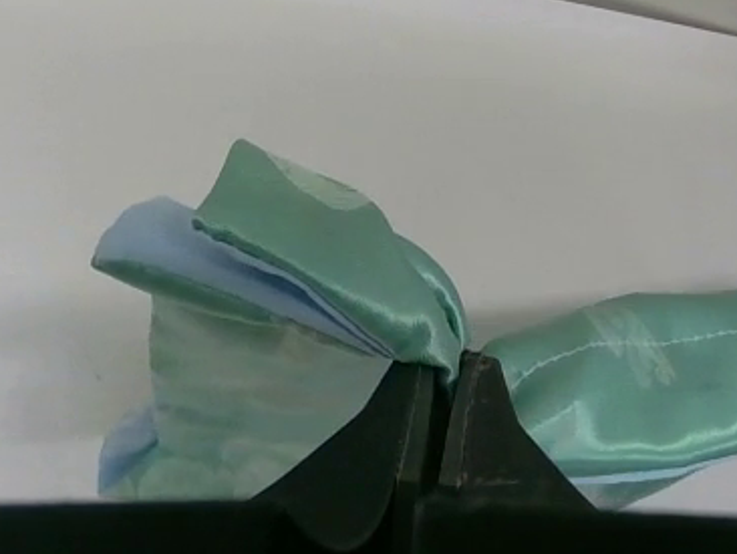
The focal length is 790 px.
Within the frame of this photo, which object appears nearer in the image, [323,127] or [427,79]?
[323,127]

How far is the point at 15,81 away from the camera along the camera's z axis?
19.76 inches

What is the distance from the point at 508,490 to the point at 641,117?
2.375ft

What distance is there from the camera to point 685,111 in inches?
30.29

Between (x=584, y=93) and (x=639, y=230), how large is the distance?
0.137m

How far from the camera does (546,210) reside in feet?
2.188

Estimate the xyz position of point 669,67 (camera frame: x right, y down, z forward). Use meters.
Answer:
(0.304, -0.213, 0.768)

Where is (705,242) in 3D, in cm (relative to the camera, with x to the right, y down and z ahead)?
(33.7, -3.5, 75.5)

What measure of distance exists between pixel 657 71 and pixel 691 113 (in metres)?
0.059

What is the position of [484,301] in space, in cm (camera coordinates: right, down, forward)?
(9.3, 1.9, 62.4)

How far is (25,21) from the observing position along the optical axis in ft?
1.672

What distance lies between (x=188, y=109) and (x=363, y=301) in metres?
0.441

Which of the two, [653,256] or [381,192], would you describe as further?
[653,256]

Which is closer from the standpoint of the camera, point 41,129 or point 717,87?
point 41,129

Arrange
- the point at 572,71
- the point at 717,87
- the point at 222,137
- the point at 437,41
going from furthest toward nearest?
the point at 717,87 > the point at 572,71 > the point at 437,41 > the point at 222,137

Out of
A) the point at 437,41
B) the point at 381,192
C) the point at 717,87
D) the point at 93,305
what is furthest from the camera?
the point at 717,87

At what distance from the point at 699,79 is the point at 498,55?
0.261m

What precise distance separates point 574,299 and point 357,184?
218mm

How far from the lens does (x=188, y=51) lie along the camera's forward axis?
551 millimetres

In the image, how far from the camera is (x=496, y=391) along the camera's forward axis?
0.119 metres

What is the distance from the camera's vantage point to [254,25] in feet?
1.883

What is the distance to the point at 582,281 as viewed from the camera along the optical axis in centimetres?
67.5

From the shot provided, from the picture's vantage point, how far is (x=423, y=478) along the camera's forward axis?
0.290ft
